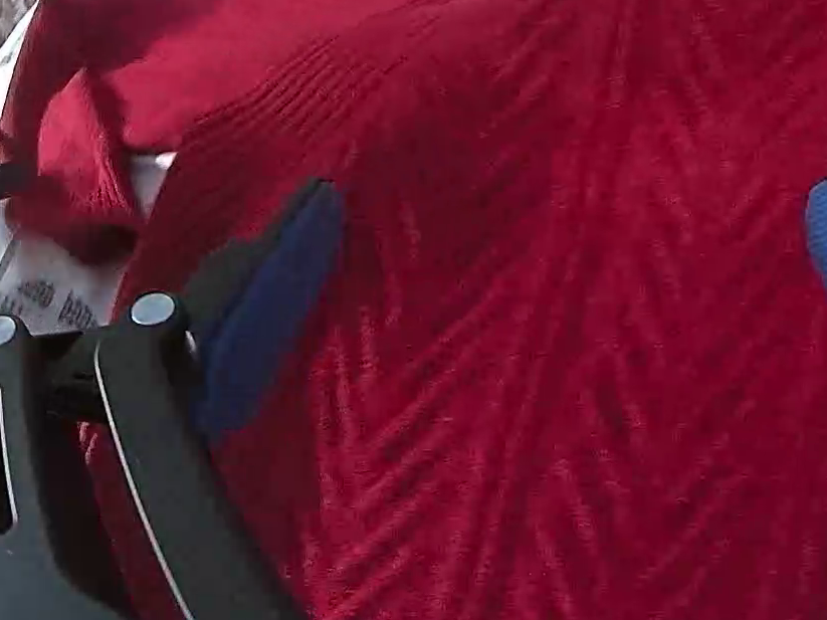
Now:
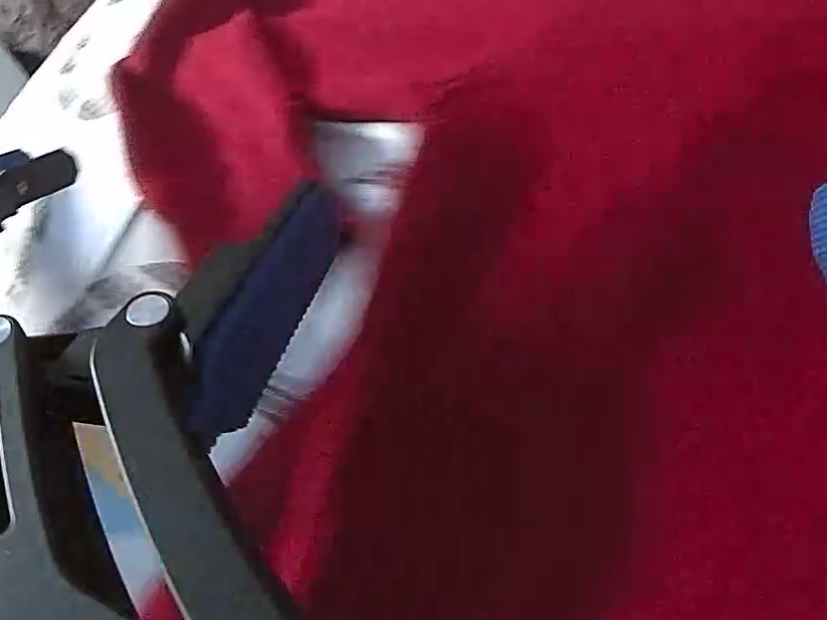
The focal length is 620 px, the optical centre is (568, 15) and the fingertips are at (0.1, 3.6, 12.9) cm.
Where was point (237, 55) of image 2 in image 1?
[73, 102]
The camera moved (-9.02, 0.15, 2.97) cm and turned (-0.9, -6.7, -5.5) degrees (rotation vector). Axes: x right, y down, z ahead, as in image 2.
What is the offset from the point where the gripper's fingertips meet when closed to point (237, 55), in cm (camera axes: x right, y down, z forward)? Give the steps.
Same point in image 1: (73, 102)
Lens distortion: too large to triangulate
Depth by eye: about 26.3 cm
Right of the camera: about -15.6 cm
Down from the camera: about 1.9 cm
Offset = (right, down, depth) - fingertips = (-15.6, 1.9, 26.3) - (0.1, 3.6, 12.9) = (-15.7, -1.7, 13.4) cm
Between the fingers? no
